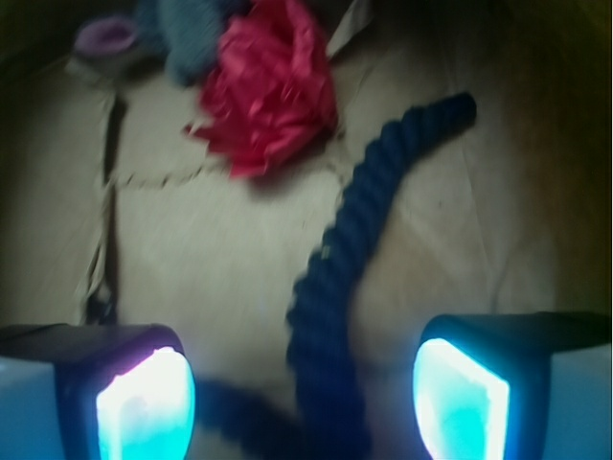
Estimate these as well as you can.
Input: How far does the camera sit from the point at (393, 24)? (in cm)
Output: 12.5 centimeters
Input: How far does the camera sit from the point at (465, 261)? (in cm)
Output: 12.2 centimeters
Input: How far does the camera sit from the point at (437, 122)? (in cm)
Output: 11.8 centimeters
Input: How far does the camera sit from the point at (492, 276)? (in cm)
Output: 11.9 centimeters
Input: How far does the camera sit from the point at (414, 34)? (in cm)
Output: 12.4 centimeters
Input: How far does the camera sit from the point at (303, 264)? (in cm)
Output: 12.7 centimeters
